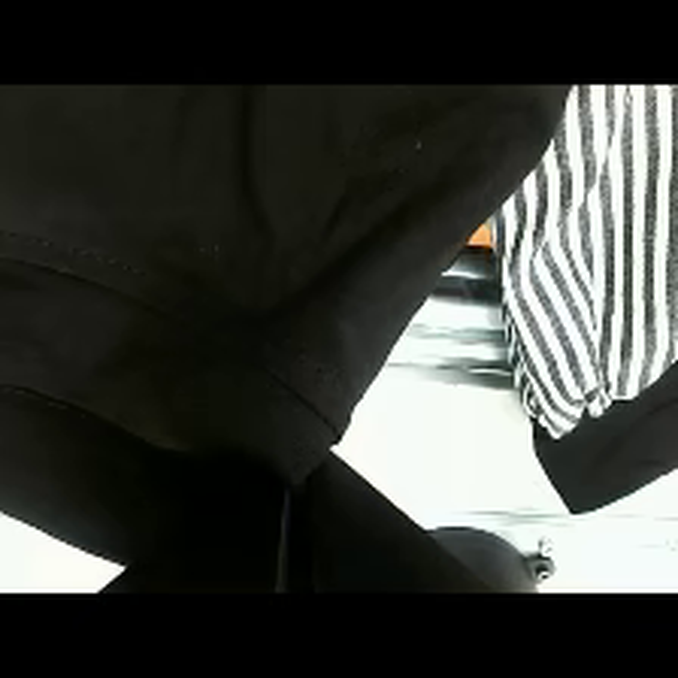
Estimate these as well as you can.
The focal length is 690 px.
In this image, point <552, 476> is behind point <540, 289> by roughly 6.2 centimeters.
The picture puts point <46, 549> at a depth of 39.4 centimeters.
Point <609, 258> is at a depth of 28.2 centimeters.
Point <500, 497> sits 39.2 centimeters from the camera.
